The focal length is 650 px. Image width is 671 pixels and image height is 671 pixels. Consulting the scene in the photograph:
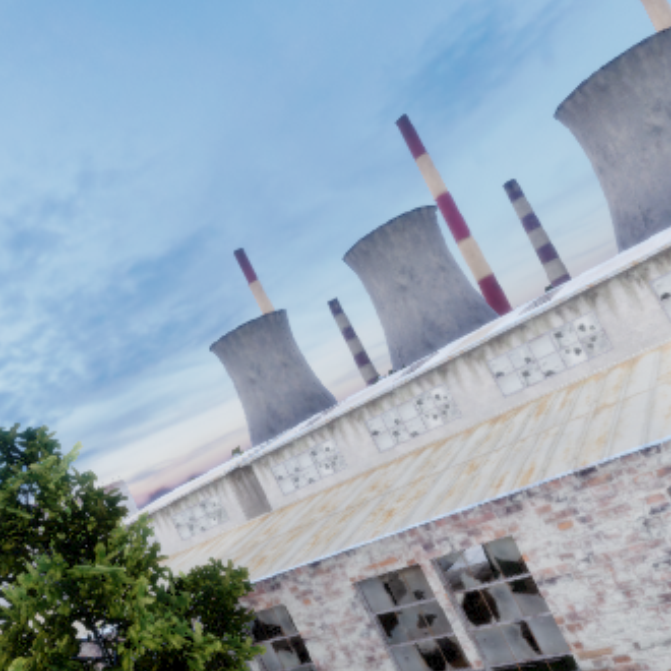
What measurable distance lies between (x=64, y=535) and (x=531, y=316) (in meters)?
26.0

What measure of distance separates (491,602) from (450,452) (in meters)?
7.42

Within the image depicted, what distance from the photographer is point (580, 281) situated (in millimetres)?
35124

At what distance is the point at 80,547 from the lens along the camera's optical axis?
10729 mm

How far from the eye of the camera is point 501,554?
20581 mm

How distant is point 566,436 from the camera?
12.7 meters

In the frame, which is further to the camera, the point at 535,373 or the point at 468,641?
the point at 535,373

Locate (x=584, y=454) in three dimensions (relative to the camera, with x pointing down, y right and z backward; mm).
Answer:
(2130, 4124, -11230)

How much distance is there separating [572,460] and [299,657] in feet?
55.4

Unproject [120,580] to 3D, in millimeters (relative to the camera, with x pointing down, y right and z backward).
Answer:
(4249, -3686, -10328)

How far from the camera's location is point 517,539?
1149 cm

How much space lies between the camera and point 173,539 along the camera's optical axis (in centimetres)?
4750

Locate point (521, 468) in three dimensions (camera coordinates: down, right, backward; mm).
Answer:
(2601, 3387, -12228)

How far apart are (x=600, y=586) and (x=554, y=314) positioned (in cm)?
2308

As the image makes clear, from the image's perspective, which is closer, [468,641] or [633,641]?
[633,641]

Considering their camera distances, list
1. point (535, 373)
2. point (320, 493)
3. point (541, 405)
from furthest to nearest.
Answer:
point (535, 373) > point (320, 493) > point (541, 405)

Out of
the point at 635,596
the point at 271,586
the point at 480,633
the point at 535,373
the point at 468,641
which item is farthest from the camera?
the point at 535,373

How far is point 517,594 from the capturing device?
20294 millimetres

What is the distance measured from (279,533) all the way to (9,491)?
29.7 feet

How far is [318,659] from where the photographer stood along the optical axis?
1398cm

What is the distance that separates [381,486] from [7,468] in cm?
929

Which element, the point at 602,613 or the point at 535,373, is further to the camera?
the point at 535,373

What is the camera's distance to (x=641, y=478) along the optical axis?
34.3 ft
